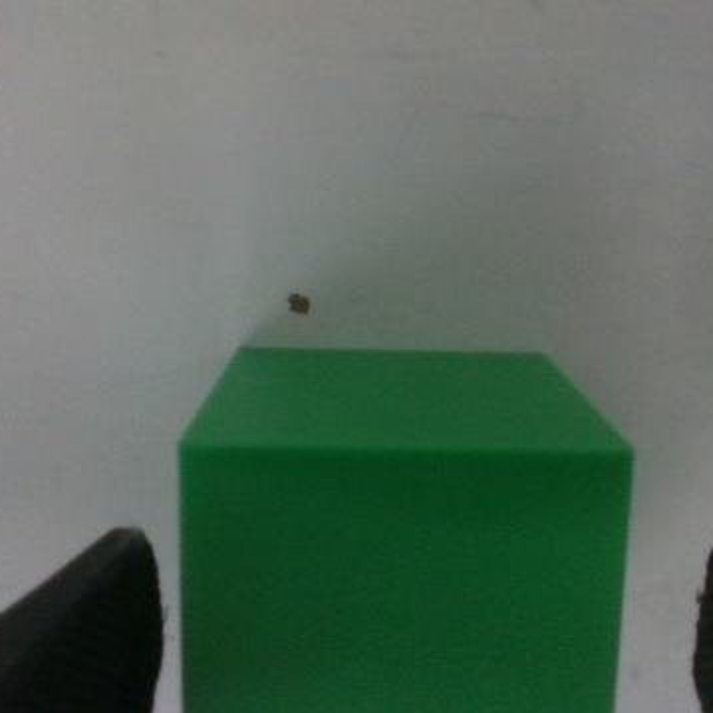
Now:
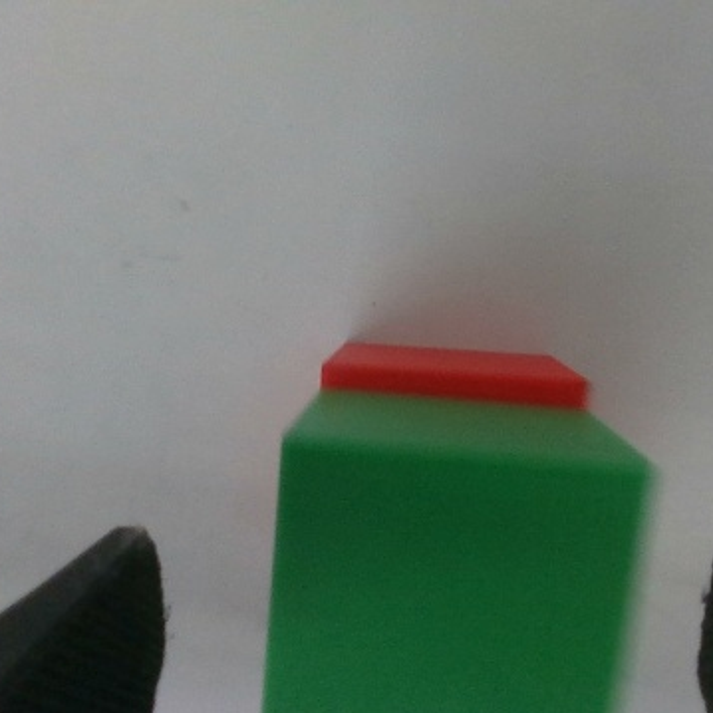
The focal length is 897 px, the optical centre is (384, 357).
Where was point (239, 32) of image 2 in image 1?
out of view
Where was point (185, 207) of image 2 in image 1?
out of view
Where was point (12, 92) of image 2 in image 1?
out of view
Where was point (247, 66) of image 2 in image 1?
out of view
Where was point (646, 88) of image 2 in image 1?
out of view
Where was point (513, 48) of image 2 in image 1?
out of view
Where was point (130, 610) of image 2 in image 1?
on the gripper
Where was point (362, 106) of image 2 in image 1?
out of view
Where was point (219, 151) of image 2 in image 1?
out of view
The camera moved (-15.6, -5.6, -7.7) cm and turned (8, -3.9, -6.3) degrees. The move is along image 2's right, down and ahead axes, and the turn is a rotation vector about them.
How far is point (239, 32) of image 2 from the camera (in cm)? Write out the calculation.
In image 1: out of view, so can't triangulate
Depth ≈ 21.8 cm
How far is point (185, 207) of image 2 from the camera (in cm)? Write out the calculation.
In image 1: out of view, so can't triangulate
Depth ≈ 22.4 cm
